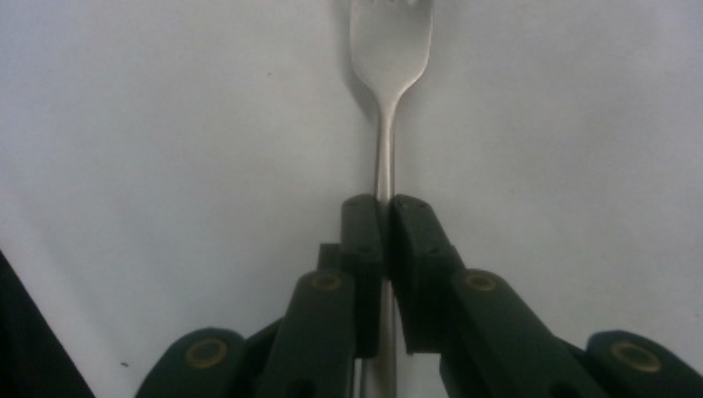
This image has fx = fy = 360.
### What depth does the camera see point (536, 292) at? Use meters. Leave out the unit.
0.12

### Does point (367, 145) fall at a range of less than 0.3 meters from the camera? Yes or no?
yes

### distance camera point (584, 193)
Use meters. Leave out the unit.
0.12

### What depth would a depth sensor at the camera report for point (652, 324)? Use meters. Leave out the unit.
0.12

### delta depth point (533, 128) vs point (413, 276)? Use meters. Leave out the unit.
0.05

